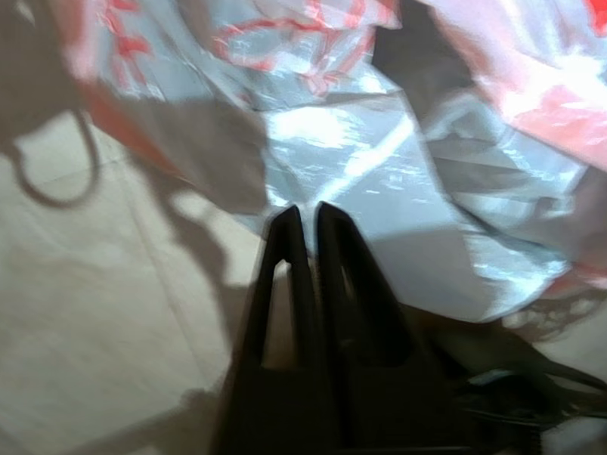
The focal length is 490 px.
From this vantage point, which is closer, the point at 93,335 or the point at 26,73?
the point at 26,73

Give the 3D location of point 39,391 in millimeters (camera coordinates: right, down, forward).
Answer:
(-295, 184, 521)

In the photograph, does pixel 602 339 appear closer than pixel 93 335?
No

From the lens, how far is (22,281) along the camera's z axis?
45.7 centimetres

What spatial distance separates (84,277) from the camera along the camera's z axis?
1.559 feet

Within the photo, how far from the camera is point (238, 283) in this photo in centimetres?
53.9

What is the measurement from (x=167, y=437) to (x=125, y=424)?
61 mm

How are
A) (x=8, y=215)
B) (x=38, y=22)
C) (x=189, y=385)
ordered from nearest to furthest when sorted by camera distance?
(x=38, y=22), (x=8, y=215), (x=189, y=385)

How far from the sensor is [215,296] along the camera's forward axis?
535mm

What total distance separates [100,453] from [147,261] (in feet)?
0.935

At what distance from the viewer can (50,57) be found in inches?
14.97

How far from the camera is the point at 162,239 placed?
0.483m

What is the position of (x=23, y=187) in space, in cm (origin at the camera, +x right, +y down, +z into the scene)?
(-24.7, -3.5, 41.8)

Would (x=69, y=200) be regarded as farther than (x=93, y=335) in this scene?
No

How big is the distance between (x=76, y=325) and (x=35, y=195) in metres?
0.151

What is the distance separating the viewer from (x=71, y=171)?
425mm

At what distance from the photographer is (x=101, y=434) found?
57.5 cm

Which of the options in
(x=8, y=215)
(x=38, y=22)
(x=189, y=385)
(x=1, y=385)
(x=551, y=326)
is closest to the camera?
(x=38, y=22)

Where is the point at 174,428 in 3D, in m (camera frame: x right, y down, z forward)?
(-0.165, 0.256, 0.607)

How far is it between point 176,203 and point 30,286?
16.6 centimetres

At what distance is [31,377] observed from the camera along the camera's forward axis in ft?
1.672

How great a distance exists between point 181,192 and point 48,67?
6.12 inches

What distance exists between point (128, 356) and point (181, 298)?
3.69 inches
